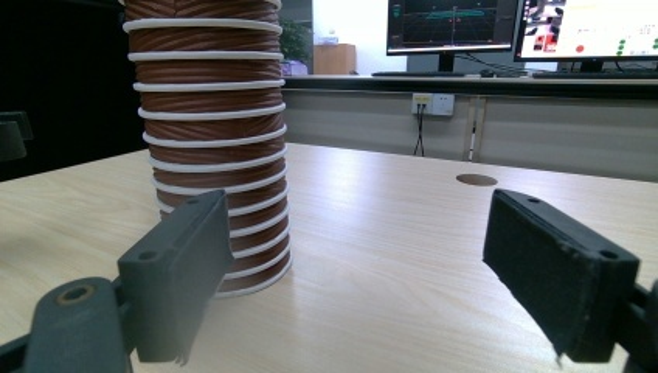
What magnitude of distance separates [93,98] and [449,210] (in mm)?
1288

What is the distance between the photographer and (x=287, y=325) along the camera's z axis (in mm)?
189

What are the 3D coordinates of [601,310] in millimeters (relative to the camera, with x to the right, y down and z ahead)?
(53, 24, 65)

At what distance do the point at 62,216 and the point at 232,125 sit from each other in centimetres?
26.6

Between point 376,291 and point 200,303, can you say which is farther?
point 376,291

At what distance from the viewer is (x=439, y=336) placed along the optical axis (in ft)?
0.59

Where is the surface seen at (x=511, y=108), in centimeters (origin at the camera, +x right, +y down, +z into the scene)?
(69.4, -29.5, 127.3)

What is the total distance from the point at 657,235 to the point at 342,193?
0.28m

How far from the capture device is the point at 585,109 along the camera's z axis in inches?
45.52

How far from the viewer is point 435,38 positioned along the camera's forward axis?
5.446 ft

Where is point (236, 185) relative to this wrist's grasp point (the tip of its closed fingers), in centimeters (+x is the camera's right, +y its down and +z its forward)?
(-6.1, -0.7, 8.0)

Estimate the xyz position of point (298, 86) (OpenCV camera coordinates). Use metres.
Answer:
(-0.143, -0.476, 1.615)

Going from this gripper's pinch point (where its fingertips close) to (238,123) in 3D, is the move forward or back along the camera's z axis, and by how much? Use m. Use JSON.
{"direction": "forward", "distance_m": 0.071}

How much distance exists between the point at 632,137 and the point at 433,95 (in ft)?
2.20

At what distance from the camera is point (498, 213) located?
0.10 metres

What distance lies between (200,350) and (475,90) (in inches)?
52.47

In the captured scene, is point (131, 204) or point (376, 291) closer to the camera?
point (376, 291)

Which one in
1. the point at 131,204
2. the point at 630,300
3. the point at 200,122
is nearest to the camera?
the point at 630,300

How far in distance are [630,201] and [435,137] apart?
1.12 metres

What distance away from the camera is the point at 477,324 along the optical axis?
188 mm

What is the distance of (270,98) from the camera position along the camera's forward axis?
198 mm

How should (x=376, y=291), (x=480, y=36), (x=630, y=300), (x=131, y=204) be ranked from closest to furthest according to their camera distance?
(x=630, y=300), (x=376, y=291), (x=131, y=204), (x=480, y=36)

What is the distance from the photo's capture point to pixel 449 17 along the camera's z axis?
1607mm

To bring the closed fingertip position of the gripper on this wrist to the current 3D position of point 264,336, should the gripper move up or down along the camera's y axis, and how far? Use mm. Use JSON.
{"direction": "down", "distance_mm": 75}

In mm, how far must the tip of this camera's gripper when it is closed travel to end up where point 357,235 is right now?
184

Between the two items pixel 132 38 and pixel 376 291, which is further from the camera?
pixel 376 291

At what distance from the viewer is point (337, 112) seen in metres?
1.62
